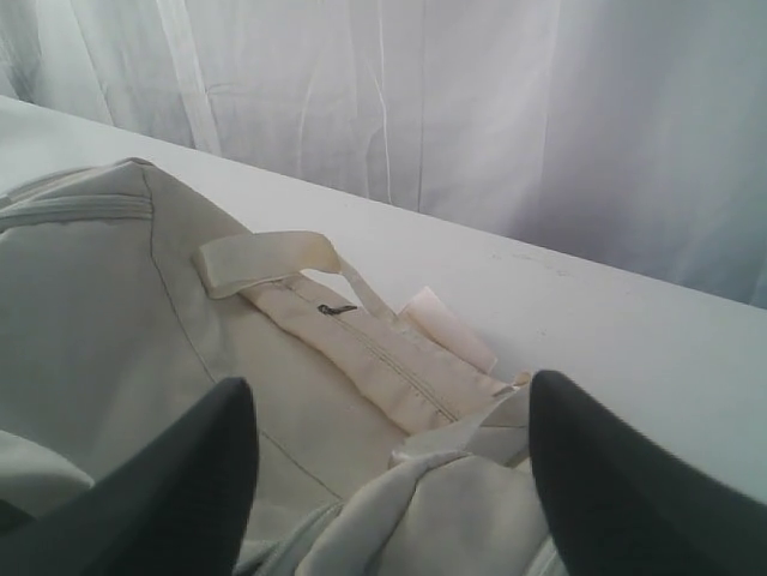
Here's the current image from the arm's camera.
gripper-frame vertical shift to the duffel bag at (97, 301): 8.9 centimetres down
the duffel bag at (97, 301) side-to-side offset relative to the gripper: 18.7 centimetres left
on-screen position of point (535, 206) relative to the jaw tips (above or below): above
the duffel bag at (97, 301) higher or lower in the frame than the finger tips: higher
